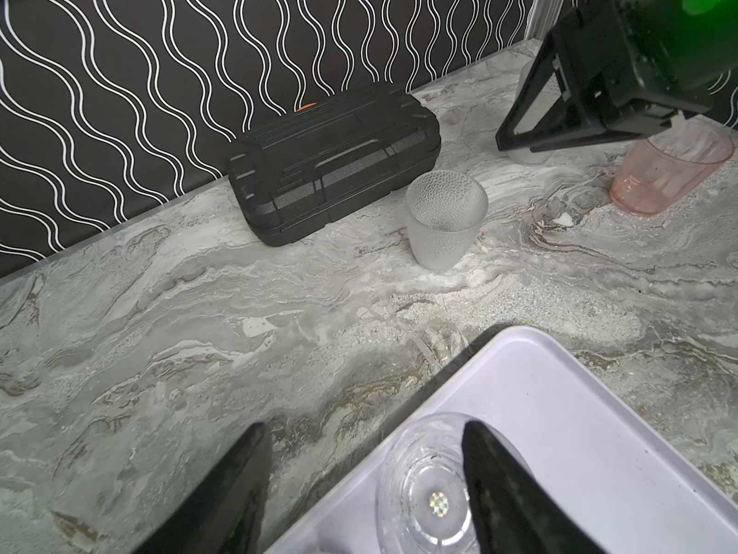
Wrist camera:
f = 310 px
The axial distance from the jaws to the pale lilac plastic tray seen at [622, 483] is 69 mm.
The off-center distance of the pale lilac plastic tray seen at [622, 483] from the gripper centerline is 182 mm to the right.
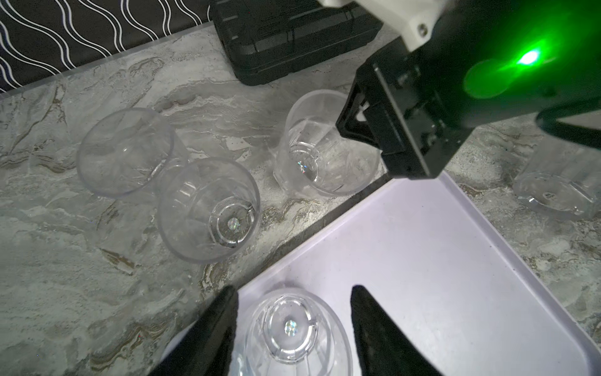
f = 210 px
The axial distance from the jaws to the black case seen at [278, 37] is 253 mm.
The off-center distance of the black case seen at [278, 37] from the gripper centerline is 22 mm to the left.
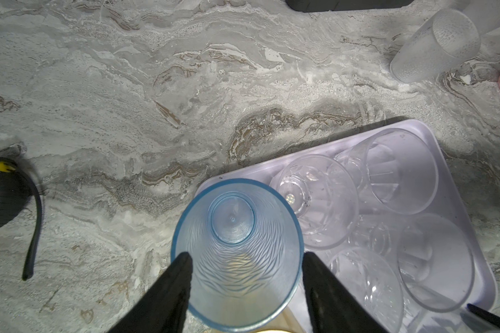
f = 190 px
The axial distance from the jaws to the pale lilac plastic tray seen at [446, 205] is 161 mm.
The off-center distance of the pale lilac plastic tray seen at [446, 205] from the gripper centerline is 302 mm to the right.
